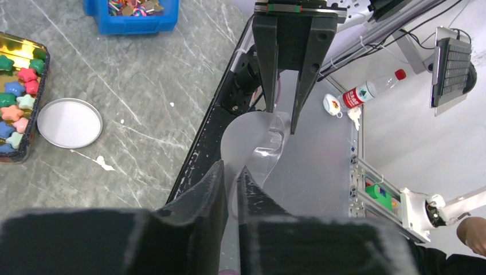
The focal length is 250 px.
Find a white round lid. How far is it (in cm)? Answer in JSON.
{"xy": [70, 121], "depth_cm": 39.3}
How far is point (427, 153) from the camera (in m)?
1.105
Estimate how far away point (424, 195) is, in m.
0.853
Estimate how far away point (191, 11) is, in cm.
63.3
